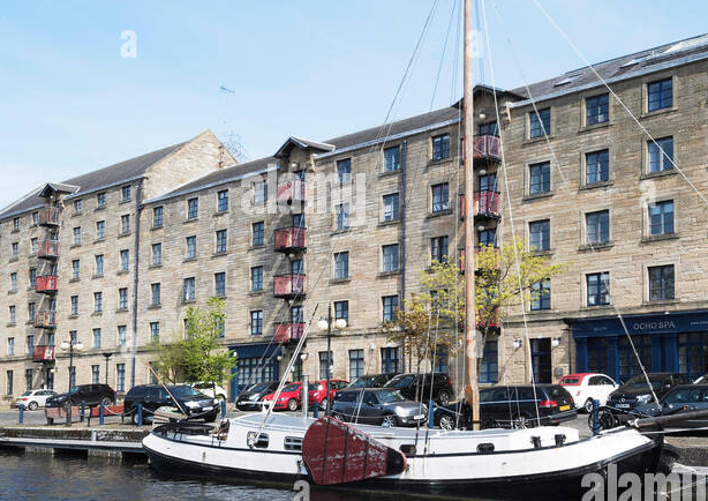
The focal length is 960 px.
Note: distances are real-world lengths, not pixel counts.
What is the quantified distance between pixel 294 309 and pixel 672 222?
23464mm

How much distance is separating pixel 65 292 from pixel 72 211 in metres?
6.57

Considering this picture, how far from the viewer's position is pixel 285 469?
2919cm

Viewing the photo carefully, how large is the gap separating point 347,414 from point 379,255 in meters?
20.2

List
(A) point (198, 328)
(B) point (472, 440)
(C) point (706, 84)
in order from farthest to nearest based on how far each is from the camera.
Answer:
1. (A) point (198, 328)
2. (C) point (706, 84)
3. (B) point (472, 440)

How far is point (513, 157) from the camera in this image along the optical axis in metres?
50.8

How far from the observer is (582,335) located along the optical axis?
46623 mm

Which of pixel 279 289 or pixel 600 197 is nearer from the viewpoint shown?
pixel 600 197

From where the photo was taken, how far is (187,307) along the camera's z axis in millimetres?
65174

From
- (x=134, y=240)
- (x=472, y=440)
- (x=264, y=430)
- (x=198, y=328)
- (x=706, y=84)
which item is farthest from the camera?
(x=134, y=240)

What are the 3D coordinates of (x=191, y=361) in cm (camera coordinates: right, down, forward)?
(-928, 635, 5443)

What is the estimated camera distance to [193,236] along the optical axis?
6618 cm

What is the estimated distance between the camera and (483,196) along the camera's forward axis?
50491mm

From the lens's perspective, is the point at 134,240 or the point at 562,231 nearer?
the point at 562,231

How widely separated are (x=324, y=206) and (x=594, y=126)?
1763 cm

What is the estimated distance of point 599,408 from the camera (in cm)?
2437

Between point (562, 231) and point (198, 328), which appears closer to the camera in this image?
point (562, 231)

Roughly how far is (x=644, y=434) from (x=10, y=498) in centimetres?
1828

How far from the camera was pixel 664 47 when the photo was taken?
1961 inches

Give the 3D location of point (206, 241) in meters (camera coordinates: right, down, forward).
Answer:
(-10.05, -0.59, 64.99)

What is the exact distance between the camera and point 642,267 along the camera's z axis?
44865 mm

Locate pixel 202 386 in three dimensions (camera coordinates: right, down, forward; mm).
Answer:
(-8318, 7411, 52170)

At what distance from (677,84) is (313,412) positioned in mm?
22376
